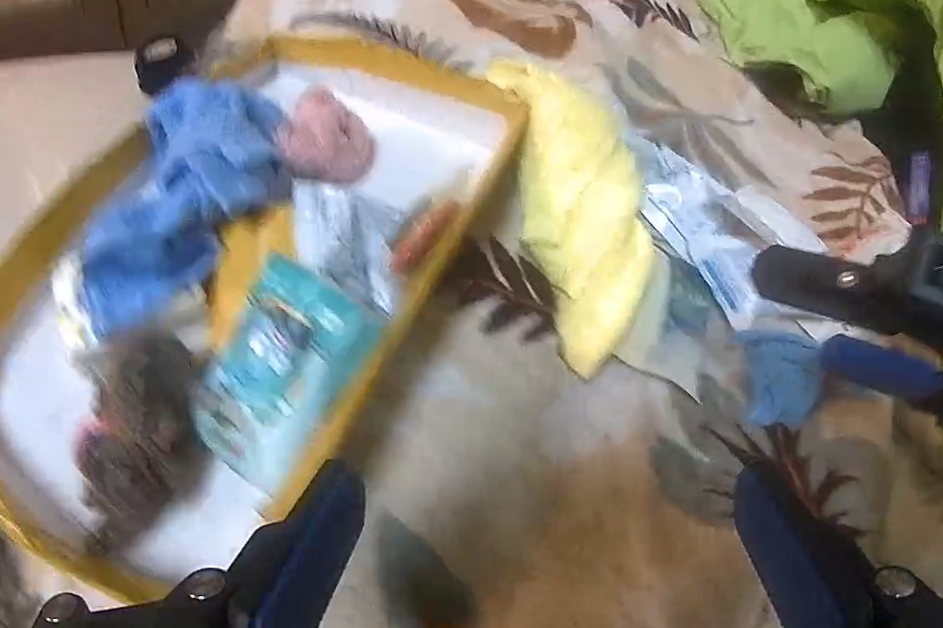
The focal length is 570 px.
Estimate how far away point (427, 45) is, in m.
0.376
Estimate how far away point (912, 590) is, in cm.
6.6
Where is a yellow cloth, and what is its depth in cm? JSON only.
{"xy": [586, 236], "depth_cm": 26.2}
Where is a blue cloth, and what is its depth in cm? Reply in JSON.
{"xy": [213, 169], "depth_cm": 19.9}
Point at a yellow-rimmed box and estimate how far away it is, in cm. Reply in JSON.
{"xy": [422, 103], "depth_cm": 31.2}
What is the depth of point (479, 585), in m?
0.194
